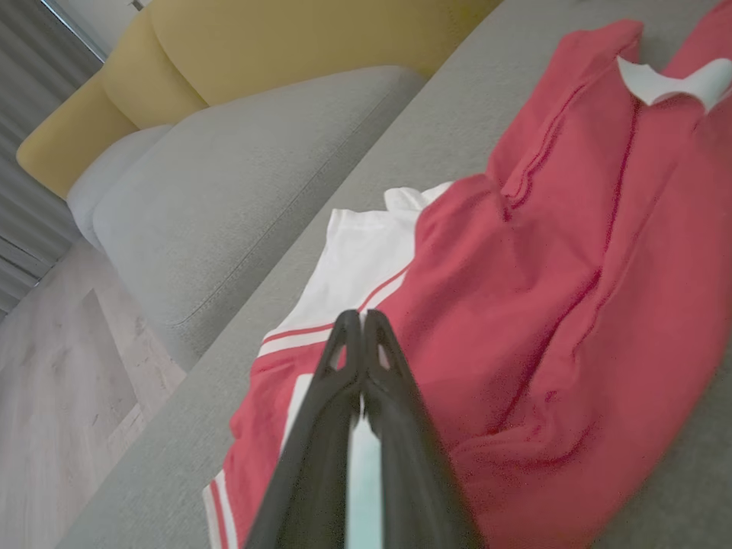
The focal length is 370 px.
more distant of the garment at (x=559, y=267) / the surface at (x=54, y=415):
the surface at (x=54, y=415)
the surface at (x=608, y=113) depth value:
0.16 meters
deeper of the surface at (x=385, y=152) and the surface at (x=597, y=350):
the surface at (x=385, y=152)
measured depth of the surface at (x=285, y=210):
0.48 meters
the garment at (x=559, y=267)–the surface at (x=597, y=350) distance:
0.04 meters
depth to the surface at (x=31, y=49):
2.44 meters
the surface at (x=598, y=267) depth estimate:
0.14 meters
